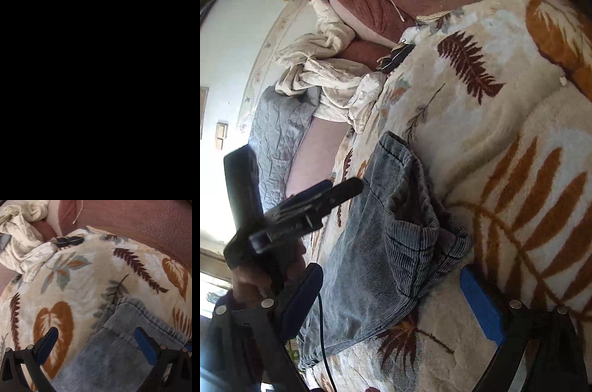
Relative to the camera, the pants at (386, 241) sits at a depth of 0.114 m.
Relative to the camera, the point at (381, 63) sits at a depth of 0.396 m.
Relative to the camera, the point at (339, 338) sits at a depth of 0.208 m.
